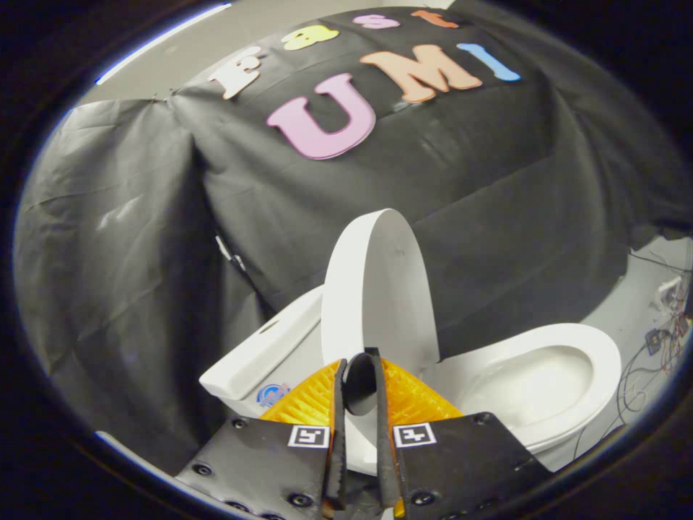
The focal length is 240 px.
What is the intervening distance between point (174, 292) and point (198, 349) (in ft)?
0.554

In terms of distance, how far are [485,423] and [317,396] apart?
0.078 metres

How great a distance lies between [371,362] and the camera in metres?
0.131

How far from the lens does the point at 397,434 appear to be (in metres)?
0.060

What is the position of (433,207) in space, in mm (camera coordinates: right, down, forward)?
(245, -174, 628)

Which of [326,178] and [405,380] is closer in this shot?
[405,380]

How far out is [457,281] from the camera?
66.3 centimetres

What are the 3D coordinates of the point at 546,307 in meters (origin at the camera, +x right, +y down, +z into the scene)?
(0.748, 0.197, 0.635)

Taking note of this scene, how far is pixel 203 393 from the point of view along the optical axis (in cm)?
40.5

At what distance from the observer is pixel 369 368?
5.09 inches

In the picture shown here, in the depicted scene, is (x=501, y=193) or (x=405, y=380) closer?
(x=405, y=380)

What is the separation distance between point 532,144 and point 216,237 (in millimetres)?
1121

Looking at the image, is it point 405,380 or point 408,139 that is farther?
point 408,139

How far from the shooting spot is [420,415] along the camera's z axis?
7.7 cm

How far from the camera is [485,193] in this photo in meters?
0.594

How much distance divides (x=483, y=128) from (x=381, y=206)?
448 millimetres

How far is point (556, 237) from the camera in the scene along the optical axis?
58.4cm

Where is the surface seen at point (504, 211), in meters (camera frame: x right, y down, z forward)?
(0.482, -0.177, 0.597)

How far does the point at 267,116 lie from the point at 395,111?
0.408 m

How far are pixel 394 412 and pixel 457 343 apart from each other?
76.6cm

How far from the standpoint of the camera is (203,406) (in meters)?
0.388
